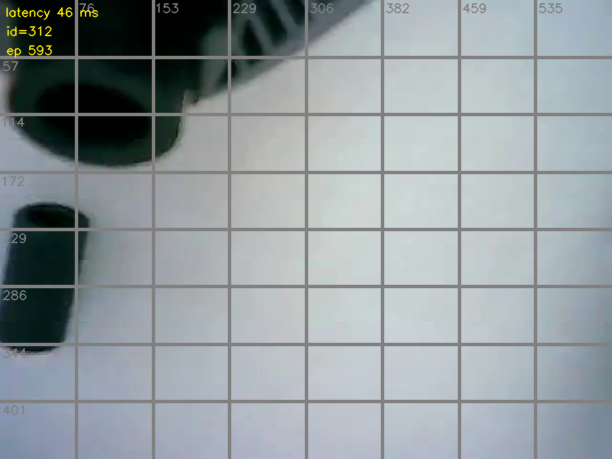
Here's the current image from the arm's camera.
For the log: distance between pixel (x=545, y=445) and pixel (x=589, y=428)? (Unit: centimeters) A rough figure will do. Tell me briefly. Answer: The direct distance between pixel (x=545, y=445) and pixel (x=589, y=428) works out to 2 centimetres.
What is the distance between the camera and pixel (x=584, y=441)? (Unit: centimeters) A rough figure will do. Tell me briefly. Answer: Pixel (x=584, y=441) sits 19 centimetres from the camera.
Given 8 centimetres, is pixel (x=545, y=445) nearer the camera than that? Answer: nope
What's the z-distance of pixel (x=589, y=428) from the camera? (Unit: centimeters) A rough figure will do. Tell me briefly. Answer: Looking through the camera, pixel (x=589, y=428) is about 19 centimetres away.
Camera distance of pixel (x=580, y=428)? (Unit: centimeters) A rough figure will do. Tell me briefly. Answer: Relative to the camera, pixel (x=580, y=428) sits at a depth of 19 centimetres.
